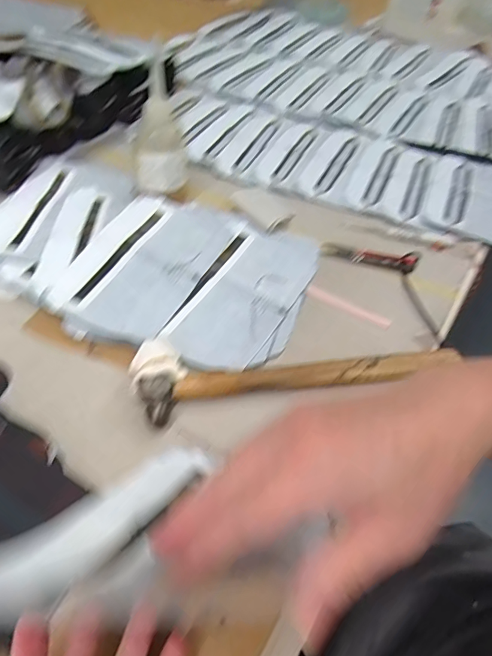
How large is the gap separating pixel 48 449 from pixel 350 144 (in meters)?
0.588

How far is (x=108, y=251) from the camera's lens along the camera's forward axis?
49.1cm

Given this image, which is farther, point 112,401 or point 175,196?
point 175,196

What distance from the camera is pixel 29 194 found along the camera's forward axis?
1.820ft

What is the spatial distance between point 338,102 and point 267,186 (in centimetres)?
26.1

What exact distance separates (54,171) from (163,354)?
347 mm

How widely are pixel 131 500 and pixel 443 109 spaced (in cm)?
80.1

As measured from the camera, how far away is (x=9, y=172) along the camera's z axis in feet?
1.815

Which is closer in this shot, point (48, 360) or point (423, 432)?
point (423, 432)

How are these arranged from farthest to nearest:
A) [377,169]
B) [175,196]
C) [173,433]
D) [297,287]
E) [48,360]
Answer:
1. [377,169]
2. [175,196]
3. [297,287]
4. [48,360]
5. [173,433]

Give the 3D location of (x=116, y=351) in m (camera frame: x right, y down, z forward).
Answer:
(-0.119, 0.022, 0.420)

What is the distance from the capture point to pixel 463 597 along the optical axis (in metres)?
0.406

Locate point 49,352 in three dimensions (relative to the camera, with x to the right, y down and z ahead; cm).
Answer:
(-17.9, 2.2, 41.7)

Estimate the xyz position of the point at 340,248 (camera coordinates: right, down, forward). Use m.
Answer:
(0.110, -0.093, 0.535)

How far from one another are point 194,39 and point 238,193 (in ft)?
1.843

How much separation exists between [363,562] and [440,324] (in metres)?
0.315

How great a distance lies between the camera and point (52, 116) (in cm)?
55.7

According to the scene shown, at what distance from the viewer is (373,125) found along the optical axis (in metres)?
0.725

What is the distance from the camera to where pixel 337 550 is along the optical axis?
18.9cm

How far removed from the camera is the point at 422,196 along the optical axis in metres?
0.595

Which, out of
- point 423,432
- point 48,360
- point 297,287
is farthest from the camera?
point 297,287

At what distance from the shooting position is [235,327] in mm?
445

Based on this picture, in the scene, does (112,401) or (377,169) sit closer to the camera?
(112,401)
